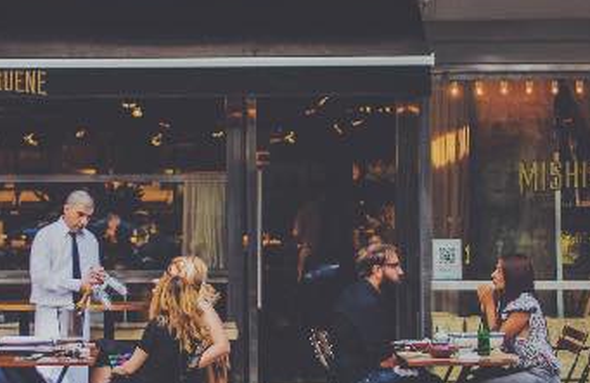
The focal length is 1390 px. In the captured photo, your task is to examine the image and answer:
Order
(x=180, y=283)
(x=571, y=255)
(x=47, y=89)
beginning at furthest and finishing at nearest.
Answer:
1. (x=571, y=255)
2. (x=47, y=89)
3. (x=180, y=283)

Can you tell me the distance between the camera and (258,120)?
39.8 ft

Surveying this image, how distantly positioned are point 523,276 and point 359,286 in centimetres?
116

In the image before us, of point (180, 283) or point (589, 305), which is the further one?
point (589, 305)

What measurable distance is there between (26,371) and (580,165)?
18.3 ft

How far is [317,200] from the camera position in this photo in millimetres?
12233

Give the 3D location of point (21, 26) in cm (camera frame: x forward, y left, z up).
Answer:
(1104, 219, 132)

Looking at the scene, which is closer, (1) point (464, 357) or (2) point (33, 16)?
(1) point (464, 357)

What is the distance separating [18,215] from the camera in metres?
12.0

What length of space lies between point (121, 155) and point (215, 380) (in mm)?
2135

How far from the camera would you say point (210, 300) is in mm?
8840

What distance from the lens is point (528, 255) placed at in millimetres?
12324

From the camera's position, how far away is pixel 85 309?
1067 centimetres

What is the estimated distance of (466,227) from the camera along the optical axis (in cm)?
1227

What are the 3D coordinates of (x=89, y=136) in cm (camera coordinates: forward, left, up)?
(1204, 180, 49)

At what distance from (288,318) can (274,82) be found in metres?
2.58

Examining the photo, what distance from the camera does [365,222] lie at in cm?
1235

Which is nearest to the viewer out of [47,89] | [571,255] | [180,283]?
[180,283]

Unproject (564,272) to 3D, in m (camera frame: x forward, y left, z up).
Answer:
(12.37, -2.35, -0.71)

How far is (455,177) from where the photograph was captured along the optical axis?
40.2 ft

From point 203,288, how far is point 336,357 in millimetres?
1046

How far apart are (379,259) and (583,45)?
3872 millimetres

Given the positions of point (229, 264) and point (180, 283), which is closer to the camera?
point (180, 283)
